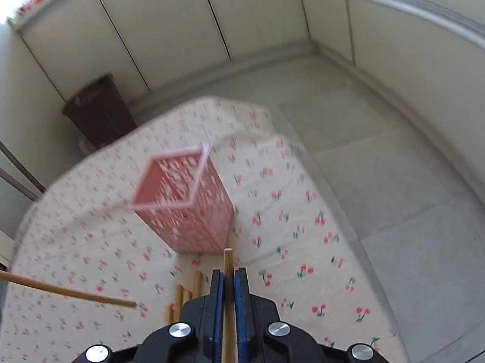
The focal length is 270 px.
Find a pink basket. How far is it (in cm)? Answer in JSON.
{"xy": [177, 203], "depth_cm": 23.1}
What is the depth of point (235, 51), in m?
1.056
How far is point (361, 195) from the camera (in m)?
0.589
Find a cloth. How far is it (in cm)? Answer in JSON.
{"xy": [83, 240], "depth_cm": 40.0}
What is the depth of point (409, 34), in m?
0.430
